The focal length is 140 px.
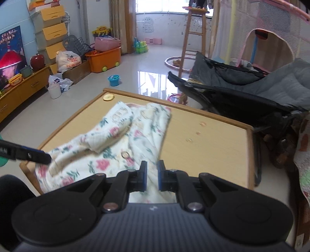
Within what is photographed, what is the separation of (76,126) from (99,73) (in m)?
1.79

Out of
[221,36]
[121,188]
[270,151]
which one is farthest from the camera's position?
[221,36]

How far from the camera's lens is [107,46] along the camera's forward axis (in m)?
1.72

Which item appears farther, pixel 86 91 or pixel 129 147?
pixel 86 91

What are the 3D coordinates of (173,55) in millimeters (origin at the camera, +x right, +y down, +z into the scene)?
(413, -1432, 2513)

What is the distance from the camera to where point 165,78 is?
1.69 meters

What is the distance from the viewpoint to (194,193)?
6.5cm

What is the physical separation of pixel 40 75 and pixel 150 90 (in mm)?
1424

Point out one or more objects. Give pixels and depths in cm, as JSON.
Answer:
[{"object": "table", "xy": [213, 147], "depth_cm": 29.7}]

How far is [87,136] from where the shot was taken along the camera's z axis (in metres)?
0.26

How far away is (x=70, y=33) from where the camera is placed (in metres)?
1.74

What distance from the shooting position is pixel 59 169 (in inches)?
9.40

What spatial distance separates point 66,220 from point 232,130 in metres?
0.39

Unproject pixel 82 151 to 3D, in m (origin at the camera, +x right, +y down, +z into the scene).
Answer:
(-0.148, 0.046, 0.279)

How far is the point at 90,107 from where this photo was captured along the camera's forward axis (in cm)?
41.4

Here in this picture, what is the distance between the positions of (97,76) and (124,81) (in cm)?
49.2

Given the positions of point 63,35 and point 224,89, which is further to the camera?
point 63,35

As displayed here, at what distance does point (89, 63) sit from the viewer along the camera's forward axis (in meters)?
1.79
